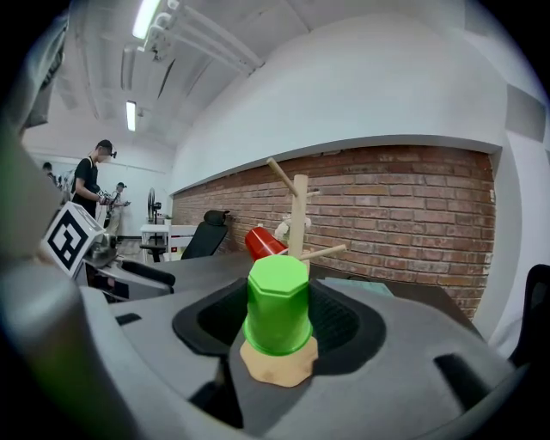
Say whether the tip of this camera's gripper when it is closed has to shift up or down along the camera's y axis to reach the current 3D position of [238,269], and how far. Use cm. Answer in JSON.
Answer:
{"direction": "down", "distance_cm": 21.2}

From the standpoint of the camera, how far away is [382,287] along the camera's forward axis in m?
0.370

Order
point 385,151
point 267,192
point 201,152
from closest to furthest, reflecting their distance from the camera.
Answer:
point 385,151 < point 267,192 < point 201,152

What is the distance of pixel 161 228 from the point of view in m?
1.415

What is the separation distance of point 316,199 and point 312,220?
0.418 ft

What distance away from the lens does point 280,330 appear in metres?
0.088

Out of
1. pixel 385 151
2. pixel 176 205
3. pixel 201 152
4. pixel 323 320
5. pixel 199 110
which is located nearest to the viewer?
pixel 323 320

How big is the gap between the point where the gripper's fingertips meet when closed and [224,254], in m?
0.774

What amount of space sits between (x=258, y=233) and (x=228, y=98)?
2.153m

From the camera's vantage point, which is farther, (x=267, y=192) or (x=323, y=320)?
(x=267, y=192)

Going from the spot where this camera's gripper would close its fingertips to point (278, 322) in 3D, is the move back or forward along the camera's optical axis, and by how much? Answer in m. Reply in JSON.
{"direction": "back", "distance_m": 0.020}

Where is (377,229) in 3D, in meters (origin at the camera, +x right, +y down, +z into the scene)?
(0.504, 0.071, 0.542)

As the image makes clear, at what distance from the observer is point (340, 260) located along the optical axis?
64.2 centimetres

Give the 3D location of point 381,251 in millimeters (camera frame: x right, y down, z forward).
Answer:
(521, 177, 520)

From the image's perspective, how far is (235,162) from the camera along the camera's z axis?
1084 millimetres

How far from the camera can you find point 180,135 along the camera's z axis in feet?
9.797

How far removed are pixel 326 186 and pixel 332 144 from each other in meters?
0.233

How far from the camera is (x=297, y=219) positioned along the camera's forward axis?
187 mm

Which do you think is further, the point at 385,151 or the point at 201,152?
the point at 201,152

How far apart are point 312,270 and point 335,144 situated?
67.8cm

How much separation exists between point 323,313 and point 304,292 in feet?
0.071

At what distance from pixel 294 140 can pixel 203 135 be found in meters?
1.923

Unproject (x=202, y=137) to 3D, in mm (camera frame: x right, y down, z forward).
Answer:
(-1229, -1314, 1800)

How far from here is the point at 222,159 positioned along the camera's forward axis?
1242mm

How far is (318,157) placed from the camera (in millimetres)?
756

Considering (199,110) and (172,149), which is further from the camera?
(172,149)

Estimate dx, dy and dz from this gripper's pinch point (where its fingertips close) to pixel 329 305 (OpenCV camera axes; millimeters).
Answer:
(39, 1, -41)
